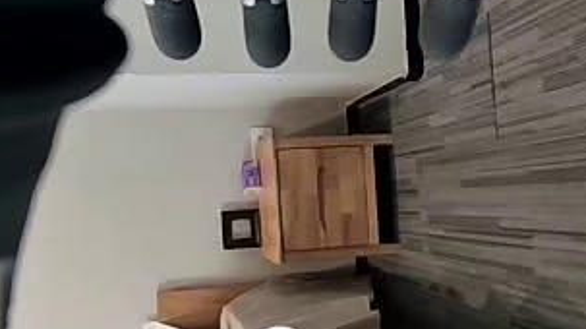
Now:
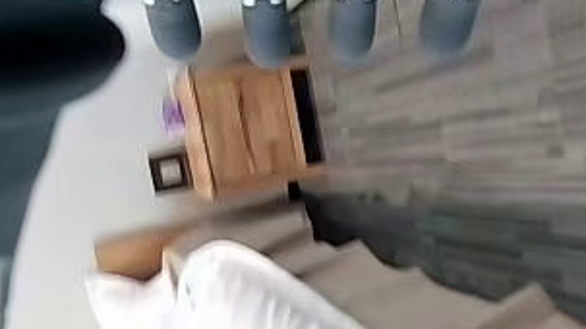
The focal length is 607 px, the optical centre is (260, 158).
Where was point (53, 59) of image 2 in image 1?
on the gripper
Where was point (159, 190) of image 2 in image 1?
[227, 246]
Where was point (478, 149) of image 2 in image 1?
[574, 272]
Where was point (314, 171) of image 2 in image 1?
[385, 250]
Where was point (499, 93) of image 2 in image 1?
out of view
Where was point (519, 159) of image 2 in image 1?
out of view
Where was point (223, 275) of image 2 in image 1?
out of view
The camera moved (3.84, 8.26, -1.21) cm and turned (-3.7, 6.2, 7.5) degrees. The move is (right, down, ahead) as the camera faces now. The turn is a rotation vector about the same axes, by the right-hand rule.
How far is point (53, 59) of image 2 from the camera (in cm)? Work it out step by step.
Same point in image 1: it moves with the camera, so can't triangulate
Depth ≈ 8.1 cm
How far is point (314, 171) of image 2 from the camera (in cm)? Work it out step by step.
Same point in image 1: (385, 250)
Lens distortion: small
Corrected for the turn = (385, 250) rotated by (3.7, -6.2, -7.5) degrees = (325, 197)
Shift in y = 197 − 171 = 26 px
Pixels from centre = 197 − 158 = 39 px
Depth = (focal length × move down − pixels from centre × move ahead) ÷ shift = (607 × 8.26 − 39 × (-1.21)) ÷ 26 = (5013.82 − (-47.19)) ÷ 26 = 5061.01 ÷ 26 = 194.7 cm
